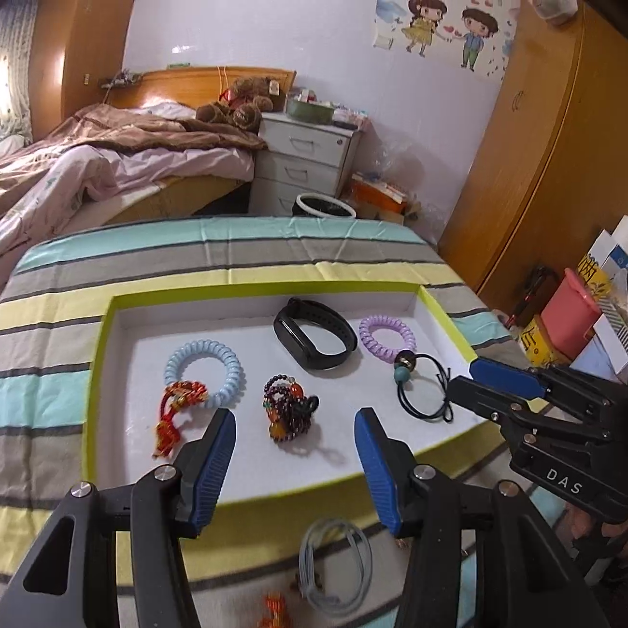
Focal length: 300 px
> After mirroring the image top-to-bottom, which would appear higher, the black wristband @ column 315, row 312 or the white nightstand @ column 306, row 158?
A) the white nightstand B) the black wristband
B
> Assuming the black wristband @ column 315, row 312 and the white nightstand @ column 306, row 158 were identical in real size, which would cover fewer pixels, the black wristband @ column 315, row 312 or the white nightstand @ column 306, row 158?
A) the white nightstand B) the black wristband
A
